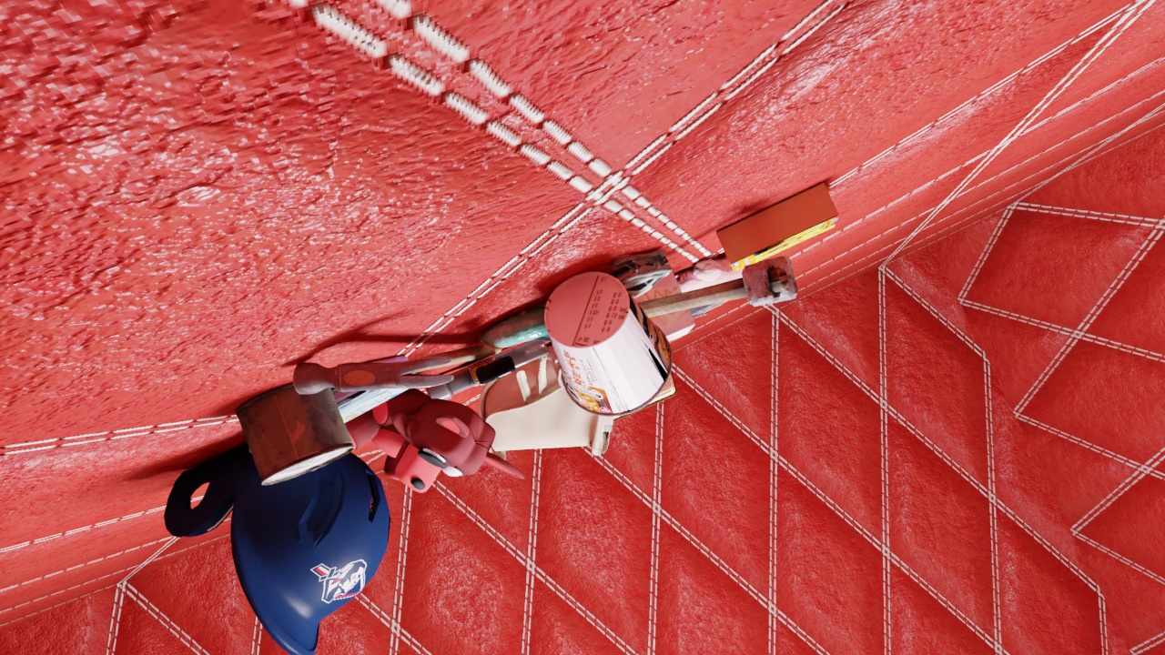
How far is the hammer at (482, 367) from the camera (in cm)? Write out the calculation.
Edge pixels: (428, 394), (550, 344)
Physical size across the view ≈ 15.6 cm
Size in pixels = √((550 - 428)² + (394 - 344)²) = 132 px
Focal length ≈ 840 px
Depth = focal length · physical size / size in pixels = 840 · 15.6 / 132 = 99.3 cm
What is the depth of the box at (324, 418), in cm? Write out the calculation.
Edge pixels: (248, 445), (405, 389)
Physical size across the view ≈ 17.8 cm
Size in pixels = √((405 - 248)² + (445 - 389)²) = 167 px
Depth = focal length · physical size / size in pixels = 840 · 17.8 / 167 = 89.5 cm
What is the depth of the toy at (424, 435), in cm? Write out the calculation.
Edge pixels: (347, 423), (522, 476)
Physical size across the view ≈ 21.9 cm
Size in pixels = √((522 - 347)² + (476 - 423)²) = 183 px
Depth = focal length · physical size / size in pixels = 840 · 21.9 / 183 = 100.5 cm
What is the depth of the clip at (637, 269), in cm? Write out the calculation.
Edge pixels: (609, 272), (668, 261)
Physical size across the view ≈ 6.2 cm
Size in pixels = √((668 - 609)² + (272 - 261)²) = 60 px
Depth = focal length · physical size / size in pixels = 840 · 6.2 / 60 = 86.8 cm
